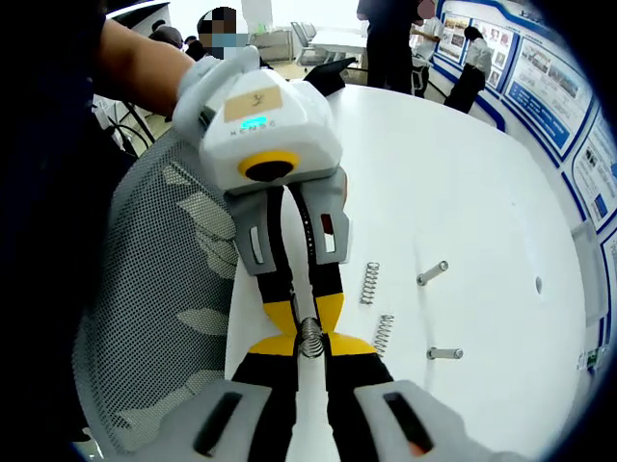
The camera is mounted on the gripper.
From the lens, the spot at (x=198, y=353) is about 20.2cm away.
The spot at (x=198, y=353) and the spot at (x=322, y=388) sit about 16.0cm from each other.
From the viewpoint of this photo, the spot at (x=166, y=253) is 18.8cm away.
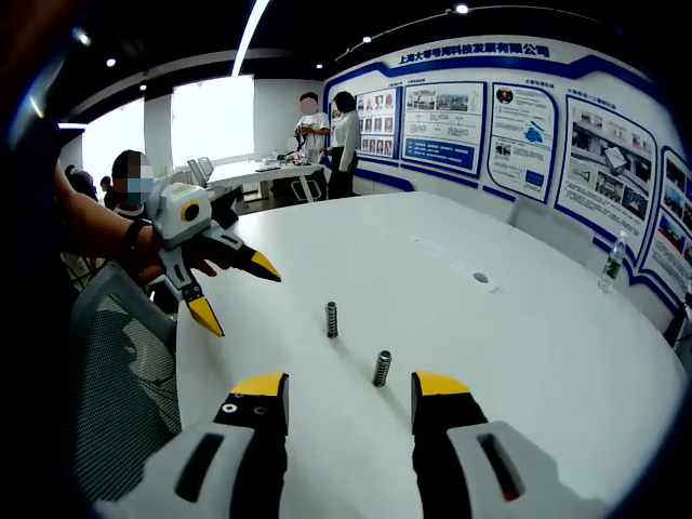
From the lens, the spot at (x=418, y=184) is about 255.1cm away.
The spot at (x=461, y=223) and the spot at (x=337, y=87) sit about 408.4cm from each other.
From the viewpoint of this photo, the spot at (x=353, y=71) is 276.2cm away.
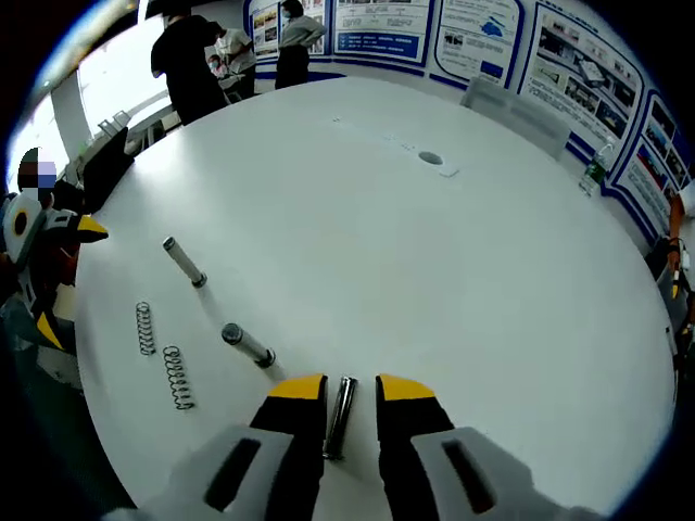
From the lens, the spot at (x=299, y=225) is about 22.1cm away.
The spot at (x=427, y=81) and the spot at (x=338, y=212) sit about 205.8cm from each other.
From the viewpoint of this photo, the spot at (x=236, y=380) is 13.7cm away.
